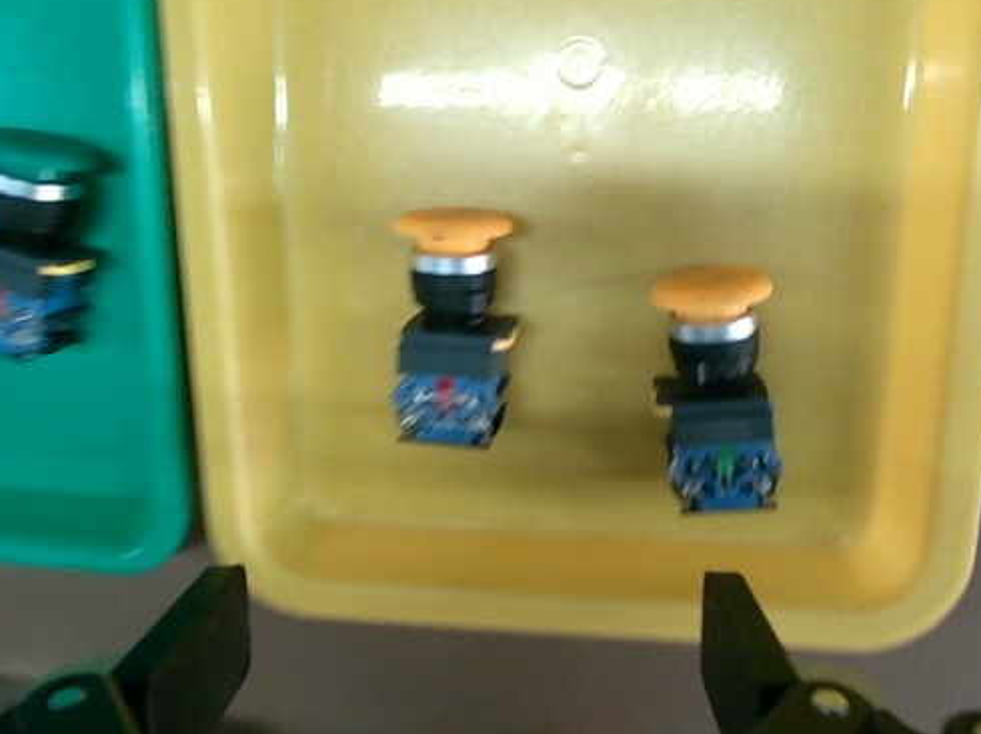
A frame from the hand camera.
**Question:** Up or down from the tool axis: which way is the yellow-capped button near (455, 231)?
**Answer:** up

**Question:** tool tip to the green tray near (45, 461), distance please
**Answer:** 24.4 centimeters

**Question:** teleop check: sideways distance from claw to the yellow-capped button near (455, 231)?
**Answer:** 1.4 centimeters to the left

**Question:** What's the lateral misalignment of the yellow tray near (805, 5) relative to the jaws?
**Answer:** 9.9 centimeters to the right

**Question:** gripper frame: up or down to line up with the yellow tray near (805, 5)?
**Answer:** up

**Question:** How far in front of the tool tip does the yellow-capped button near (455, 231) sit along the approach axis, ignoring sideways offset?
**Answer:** 9.6 centimeters

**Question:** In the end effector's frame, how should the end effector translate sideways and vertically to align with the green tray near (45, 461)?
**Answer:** 18.9 centimeters to the left, 2.0 centimeters down

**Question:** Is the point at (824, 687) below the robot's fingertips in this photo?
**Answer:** yes

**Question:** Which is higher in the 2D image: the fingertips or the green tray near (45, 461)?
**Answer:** the green tray near (45, 461)

